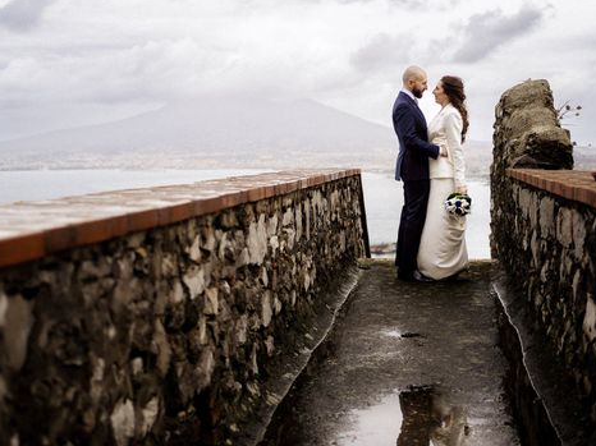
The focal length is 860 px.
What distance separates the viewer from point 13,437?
8.29 ft

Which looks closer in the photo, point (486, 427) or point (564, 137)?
point (486, 427)

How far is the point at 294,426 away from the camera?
4.92 meters

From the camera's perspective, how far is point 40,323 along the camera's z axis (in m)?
2.69

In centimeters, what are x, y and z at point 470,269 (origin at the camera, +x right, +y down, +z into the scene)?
(206, 55, 1042)

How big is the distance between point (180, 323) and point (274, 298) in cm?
210

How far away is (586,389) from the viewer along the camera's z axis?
4696 mm

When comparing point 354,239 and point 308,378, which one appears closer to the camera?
point 308,378

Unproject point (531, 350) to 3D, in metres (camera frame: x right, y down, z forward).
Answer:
(1.69, 0.93, 6.36)

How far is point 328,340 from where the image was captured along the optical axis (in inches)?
274

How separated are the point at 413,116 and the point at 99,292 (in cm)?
656

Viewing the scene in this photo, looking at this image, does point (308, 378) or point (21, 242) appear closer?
point (21, 242)

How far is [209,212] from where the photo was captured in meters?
4.37

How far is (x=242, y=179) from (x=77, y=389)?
422cm

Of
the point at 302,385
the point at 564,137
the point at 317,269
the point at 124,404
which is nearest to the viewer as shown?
the point at 124,404

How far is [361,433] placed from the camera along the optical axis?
4805 mm

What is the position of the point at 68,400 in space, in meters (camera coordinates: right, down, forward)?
(-0.77, 0.59, 2.85)

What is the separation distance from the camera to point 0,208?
3.65 m

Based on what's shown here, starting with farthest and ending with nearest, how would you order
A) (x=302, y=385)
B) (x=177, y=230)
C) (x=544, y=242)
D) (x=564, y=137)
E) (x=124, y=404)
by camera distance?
(x=564, y=137), (x=544, y=242), (x=302, y=385), (x=177, y=230), (x=124, y=404)

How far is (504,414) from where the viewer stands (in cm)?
513

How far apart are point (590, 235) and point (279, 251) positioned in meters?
2.25

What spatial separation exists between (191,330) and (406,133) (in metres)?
5.63

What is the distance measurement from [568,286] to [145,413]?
10.2ft
